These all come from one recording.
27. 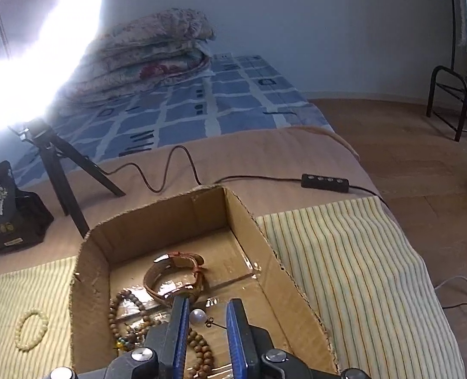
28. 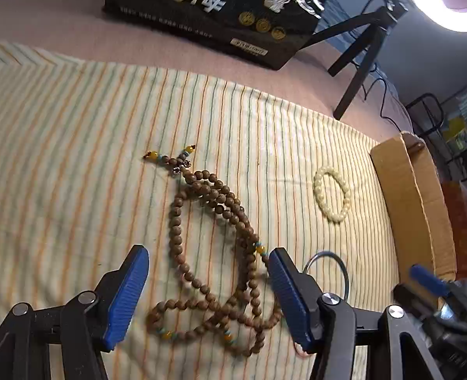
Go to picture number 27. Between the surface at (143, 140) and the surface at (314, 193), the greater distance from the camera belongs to the surface at (143, 140).
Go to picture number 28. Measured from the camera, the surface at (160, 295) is 13.7 centimetres away.
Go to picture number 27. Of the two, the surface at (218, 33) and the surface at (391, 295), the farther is the surface at (218, 33).
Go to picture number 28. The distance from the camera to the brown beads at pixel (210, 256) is 16.2 centimetres.
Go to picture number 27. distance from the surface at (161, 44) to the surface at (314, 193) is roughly 86.4 centimetres
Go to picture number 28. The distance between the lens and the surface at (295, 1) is 20.1 centimetres.
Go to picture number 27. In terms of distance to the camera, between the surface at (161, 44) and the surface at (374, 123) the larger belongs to the surface at (374, 123).
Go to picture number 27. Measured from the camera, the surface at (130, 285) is 25.7 centimetres away.
